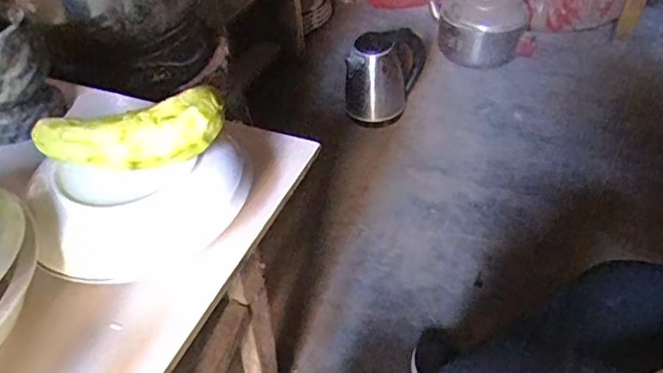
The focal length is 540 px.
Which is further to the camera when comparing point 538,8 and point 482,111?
point 538,8

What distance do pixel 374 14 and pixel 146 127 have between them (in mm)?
1345

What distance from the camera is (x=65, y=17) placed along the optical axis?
73.3cm

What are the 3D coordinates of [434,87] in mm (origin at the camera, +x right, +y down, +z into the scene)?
(280, -268, 1477)

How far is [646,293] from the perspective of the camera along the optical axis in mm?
463

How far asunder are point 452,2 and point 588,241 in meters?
0.724

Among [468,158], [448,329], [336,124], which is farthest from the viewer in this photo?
[336,124]

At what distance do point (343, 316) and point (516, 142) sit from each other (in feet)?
2.137

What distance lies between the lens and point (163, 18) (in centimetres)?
78.4

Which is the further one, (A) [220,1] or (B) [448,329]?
(A) [220,1]

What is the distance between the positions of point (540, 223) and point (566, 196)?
0.116m

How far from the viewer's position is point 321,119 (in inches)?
56.71

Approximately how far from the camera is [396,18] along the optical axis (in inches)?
64.34

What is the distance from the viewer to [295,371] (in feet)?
3.070

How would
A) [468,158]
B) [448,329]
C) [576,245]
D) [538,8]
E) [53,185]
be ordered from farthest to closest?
[538,8] → [468,158] → [576,245] → [448,329] → [53,185]

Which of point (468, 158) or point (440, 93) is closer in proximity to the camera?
point (468, 158)

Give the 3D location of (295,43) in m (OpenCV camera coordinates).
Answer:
(-0.103, -0.406, 1.550)

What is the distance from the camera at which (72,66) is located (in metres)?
0.834

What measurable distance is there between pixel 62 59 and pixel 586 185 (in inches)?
43.45

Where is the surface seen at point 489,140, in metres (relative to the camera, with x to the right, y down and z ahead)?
(0.395, -0.115, 1.359)

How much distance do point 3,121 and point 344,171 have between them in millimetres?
802

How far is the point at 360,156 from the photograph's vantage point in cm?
133.9

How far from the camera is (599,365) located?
489 mm
